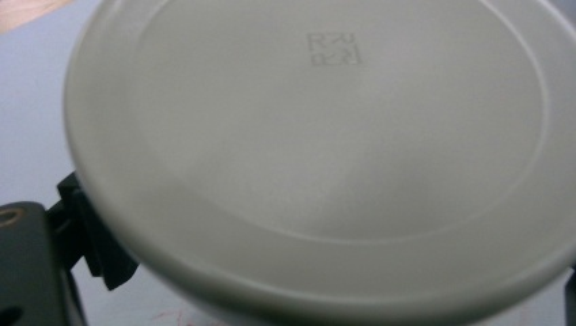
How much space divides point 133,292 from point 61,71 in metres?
0.191

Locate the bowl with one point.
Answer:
(306, 156)

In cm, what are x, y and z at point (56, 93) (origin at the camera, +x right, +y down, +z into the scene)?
(-17.4, -5.3, 22.0)

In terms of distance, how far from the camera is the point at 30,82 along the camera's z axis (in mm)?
226

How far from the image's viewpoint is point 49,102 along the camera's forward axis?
215 mm

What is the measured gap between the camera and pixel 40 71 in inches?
9.12

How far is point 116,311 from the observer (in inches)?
5.64

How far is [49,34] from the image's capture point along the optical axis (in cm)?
25.7

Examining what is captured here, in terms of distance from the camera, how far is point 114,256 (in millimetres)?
75

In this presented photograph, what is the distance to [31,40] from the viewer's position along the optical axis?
25.3 centimetres

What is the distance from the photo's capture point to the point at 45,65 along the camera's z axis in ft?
0.773

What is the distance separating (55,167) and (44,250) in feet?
0.529

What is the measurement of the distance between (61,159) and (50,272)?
170 millimetres

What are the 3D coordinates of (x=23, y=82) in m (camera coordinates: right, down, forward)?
(-0.204, -0.063, 0.225)

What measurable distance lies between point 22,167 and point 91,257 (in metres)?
0.163
